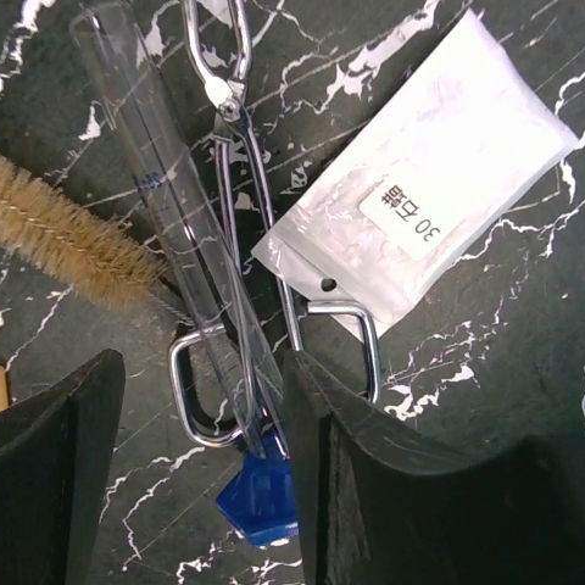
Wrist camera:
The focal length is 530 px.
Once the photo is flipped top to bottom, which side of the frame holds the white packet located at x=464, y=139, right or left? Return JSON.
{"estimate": "right"}
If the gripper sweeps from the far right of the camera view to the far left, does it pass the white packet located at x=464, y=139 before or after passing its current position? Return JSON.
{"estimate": "before"}
